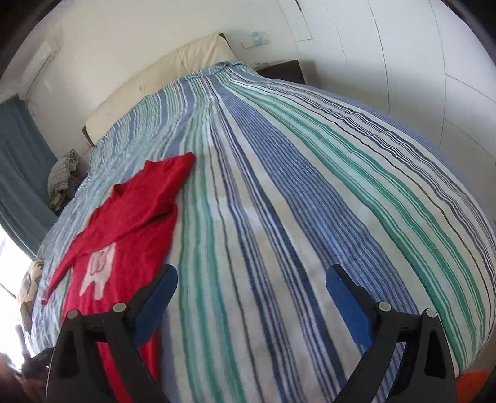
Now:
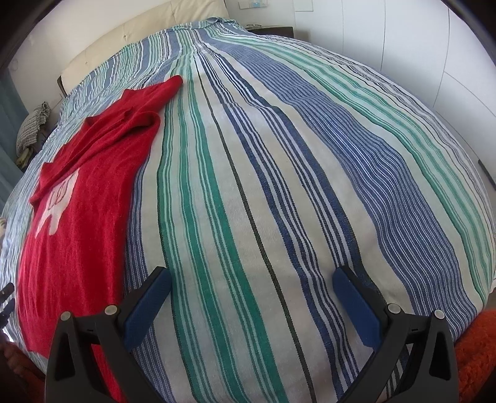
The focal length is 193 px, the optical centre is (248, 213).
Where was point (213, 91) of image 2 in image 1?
[219, 175]
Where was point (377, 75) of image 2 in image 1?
[374, 122]
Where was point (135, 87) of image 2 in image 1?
[155, 157]
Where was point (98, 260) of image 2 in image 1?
hidden
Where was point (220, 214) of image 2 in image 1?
[222, 309]
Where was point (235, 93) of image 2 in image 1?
[238, 177]
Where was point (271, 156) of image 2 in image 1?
[261, 259]
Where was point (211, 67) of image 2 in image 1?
[218, 139]
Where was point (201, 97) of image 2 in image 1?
[210, 182]
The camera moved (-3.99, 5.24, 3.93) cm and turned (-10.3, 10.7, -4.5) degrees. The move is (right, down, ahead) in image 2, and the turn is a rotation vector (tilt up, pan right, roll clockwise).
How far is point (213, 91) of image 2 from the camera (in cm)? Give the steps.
In image 1: (219, 175)
Lens distortion: too large to triangulate
Depth ≈ 21.9 cm
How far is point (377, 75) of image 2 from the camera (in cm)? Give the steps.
In image 1: (374, 122)
Lens distortion: too large to triangulate
Depth ≈ 19.0 cm
